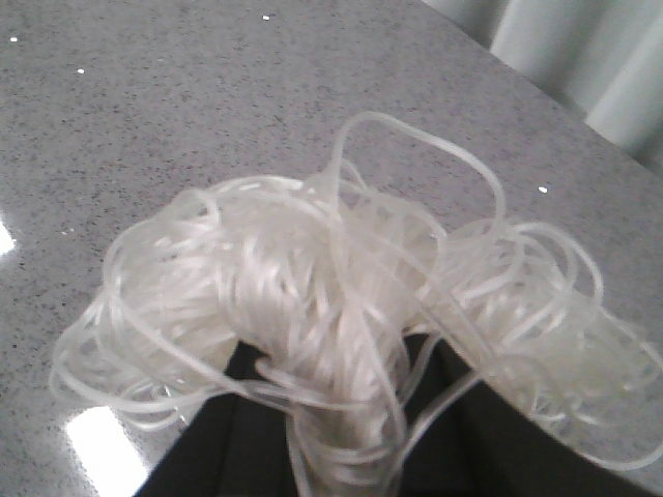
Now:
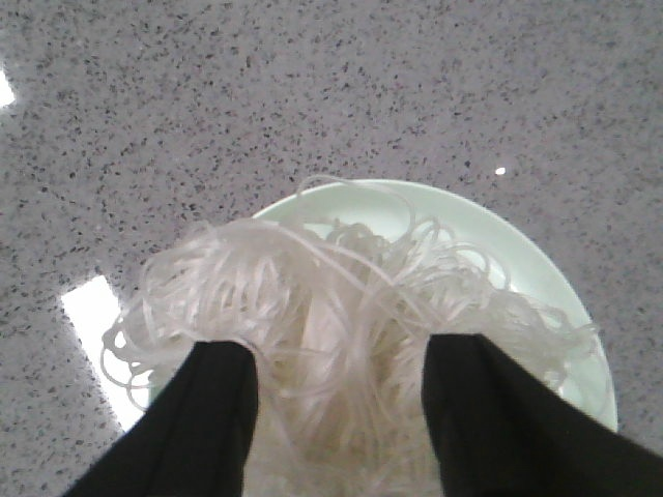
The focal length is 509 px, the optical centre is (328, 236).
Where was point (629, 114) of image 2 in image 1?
[429, 181]
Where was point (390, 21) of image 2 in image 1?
[289, 148]
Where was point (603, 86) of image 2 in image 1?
[413, 168]
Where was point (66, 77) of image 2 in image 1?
[110, 200]
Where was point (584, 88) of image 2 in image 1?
[402, 170]
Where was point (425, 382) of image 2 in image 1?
on the gripper
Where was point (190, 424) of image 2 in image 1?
on the gripper
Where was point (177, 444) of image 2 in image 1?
on the gripper
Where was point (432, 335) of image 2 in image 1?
on the gripper
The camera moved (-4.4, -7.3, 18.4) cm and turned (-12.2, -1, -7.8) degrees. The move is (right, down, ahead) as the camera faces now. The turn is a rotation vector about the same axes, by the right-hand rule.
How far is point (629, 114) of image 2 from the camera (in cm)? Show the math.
Same point in image 1: (429, 181)
Lens distortion: small
Without the rotation = (429, 181) rotated by (12.2, 1, 7.8) degrees = (457, 83)
Disparity in x = 457 - 629 = -172 px
Pixels from centre = 457 - 328 = 129 px
Depth = (focal length * move right - pixels from centre * move ahead) / disparity = (509 * (-4.4) - 129 * 18.4) / (-172) = (-2239.6 - 2373.6) / (-172) = -4613.2 / (-172) = 26.8 cm
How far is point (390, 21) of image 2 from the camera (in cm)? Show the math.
Same point in image 1: (289, 148)
Lens distortion: small
Without the rotation = (289, 148) rotated by (12.2, 1, 7.8) degrees = (317, 26)
Disparity in x = 317 - 390 = -73 px
Pixels from centre = 317 - 328 = -11 px
Depth = (focal length * move right - pixels from centre * move ahead) / disparity = (509 * (-4.4) - (-11) * 18.4) / (-73) = (-2239.6 - (-202.4)) / (-73) = -2037.2 / (-73) = 27.9 cm
